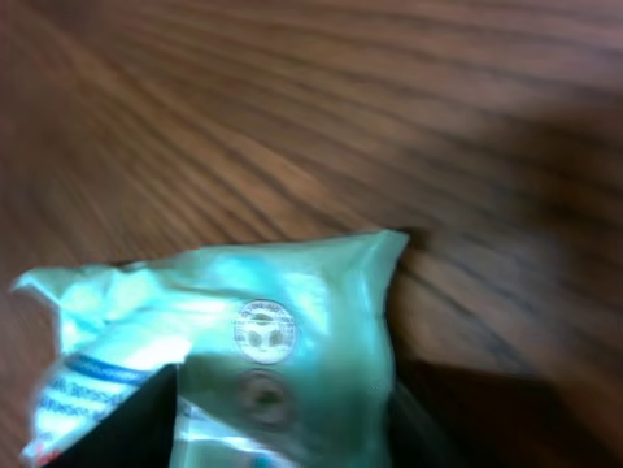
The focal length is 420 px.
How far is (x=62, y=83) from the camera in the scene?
176mm

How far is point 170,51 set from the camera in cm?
14.0

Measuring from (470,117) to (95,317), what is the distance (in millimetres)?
112

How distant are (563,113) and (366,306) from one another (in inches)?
2.12

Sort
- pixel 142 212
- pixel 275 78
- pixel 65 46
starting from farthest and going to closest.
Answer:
pixel 65 46 → pixel 142 212 → pixel 275 78

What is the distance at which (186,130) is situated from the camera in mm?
136

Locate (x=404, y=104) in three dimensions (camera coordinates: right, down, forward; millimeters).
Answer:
(21, -30, 99)

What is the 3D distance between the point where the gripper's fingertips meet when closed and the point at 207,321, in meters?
0.022

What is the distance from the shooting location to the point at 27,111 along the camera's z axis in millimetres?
193

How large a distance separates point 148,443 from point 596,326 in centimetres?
8.2

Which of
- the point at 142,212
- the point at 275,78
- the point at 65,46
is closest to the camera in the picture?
the point at 275,78

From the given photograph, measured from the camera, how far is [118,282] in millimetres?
117

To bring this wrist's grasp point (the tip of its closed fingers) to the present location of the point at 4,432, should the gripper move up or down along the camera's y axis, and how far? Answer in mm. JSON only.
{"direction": "down", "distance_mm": 69}

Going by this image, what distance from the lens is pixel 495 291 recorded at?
90 millimetres

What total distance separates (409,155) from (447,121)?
0.035 ft

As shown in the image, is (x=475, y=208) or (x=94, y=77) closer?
(x=475, y=208)

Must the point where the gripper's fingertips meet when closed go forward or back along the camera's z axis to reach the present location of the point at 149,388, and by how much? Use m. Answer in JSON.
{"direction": "back", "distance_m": 0.019}

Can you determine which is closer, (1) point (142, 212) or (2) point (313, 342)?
(2) point (313, 342)

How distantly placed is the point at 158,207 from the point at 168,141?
0.023m

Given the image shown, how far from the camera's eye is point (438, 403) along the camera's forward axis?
0.312 ft

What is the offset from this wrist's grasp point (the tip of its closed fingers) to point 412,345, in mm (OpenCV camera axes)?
(30, -9, 4)

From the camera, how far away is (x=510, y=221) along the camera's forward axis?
0.088 metres

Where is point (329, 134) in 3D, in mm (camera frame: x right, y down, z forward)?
(4, -26, 109)

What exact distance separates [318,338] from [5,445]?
21.4 cm

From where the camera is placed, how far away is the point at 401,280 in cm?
9.9

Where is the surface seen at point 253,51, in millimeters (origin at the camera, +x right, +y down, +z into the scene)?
(-17, -53, 122)

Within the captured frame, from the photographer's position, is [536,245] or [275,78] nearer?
[536,245]
